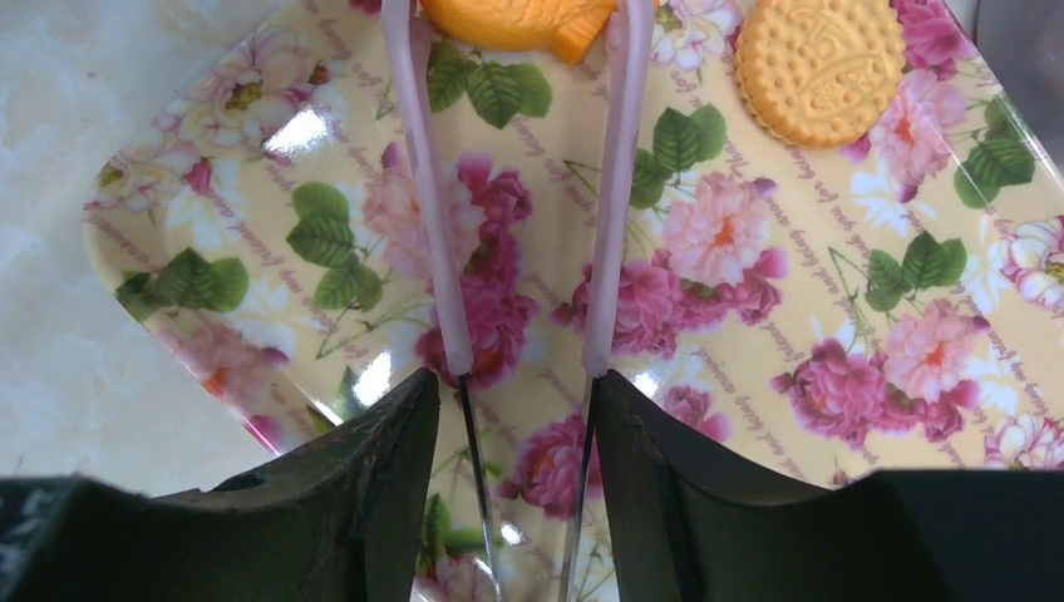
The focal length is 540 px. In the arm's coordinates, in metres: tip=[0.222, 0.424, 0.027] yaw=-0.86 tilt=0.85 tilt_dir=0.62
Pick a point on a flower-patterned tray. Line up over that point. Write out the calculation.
Flower-patterned tray: at (803, 315)
Spot straight below the gripper: (516, 376)
Gap right in the image ≈ 0.085 m
Gap up in the image ≈ 0.018 m
Image right, in the arm's axes = (cos(yaw), sin(yaw)) = (cos(-0.86), sin(-0.86)) = (0.652, -0.758)
Image up, in the arm's axes = (-sin(yaw), cos(yaw)) = (0.758, 0.652)
Move = gap right · image right + gap up · image up = 0.085 · (0.652, -0.758) + 0.018 · (0.758, 0.652) = (0.069, -0.053) m
New position = tip + move = (0.222, 0.424) + (0.069, -0.053) = (0.291, 0.371) m
Length of the move = √(0.069² + (-0.053)²) = 0.087 m
Already lined up (within 0.02 m)? 0.087 ≥ 0.02, so no
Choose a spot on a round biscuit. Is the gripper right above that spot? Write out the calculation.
Round biscuit: at (819, 52)
Spot straight below the gripper: (516, 376)
Gap right in the image ≈ 0.080 m
Gap up in the image ≈ 0.090 m
Image right, in the arm's axes = (cos(yaw), sin(yaw)) = (cos(-0.86), sin(-0.86)) = (0.652, -0.758)
Image up, in the arm's axes = (-sin(yaw), cos(yaw)) = (0.758, 0.652)
Move = gap right · image right + gap up · image up = 0.080 · (0.652, -0.758) + 0.090 · (0.758, 0.652) = (0.120, -0.002) m
New position = tip + move = (0.222, 0.424) + (0.120, -0.002) = (0.342, 0.422) m
Length of the move = √(0.120² + (-0.002)²) = 0.120 m
Lined up (within 0.02 m)? 0.120 ≥ 0.02, so no
